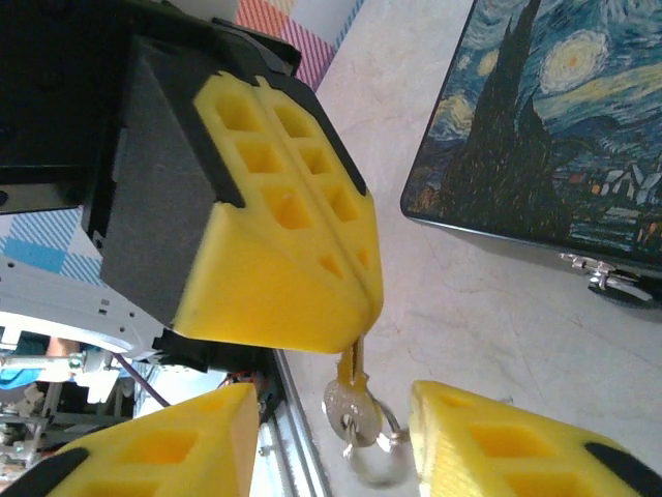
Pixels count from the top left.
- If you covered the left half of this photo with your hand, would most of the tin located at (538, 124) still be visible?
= yes
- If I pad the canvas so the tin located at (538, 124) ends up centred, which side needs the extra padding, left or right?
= right
